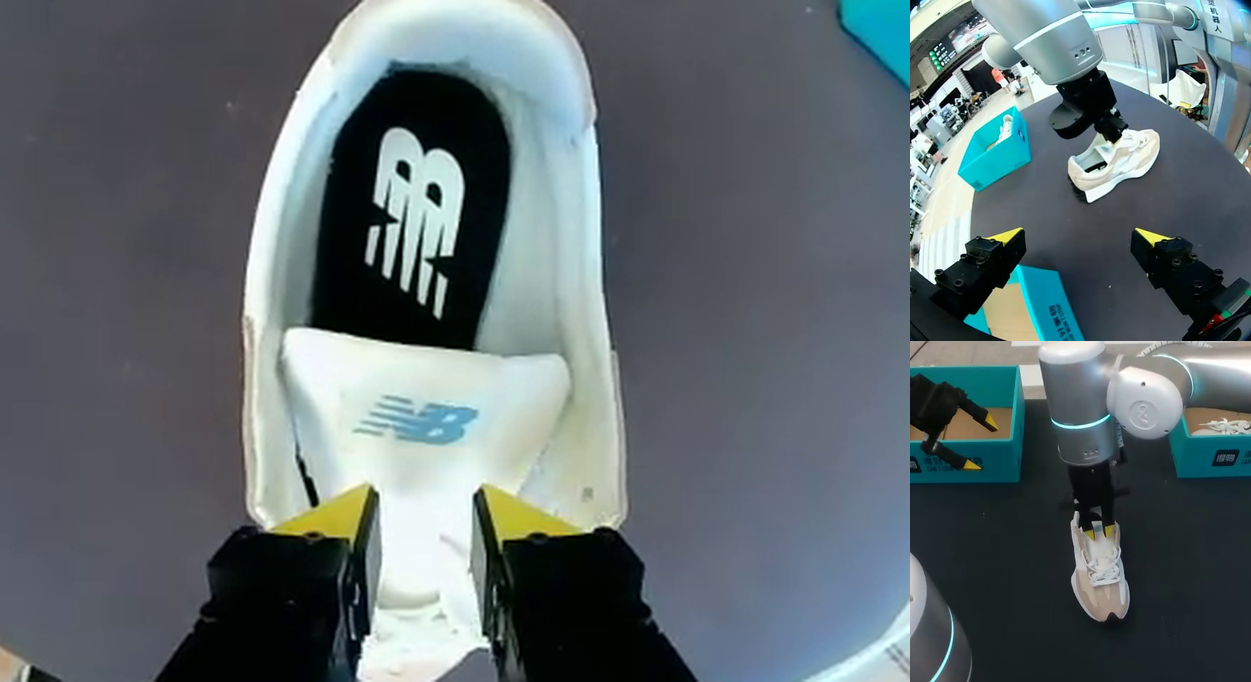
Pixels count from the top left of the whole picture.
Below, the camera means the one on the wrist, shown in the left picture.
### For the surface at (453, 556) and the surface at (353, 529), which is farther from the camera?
surface at (453, 556)

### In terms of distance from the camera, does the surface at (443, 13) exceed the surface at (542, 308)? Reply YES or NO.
NO

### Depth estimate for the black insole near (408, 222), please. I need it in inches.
6.0

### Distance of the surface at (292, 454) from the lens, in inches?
4.8

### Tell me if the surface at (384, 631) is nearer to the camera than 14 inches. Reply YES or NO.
YES

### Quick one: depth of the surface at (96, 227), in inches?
6.8

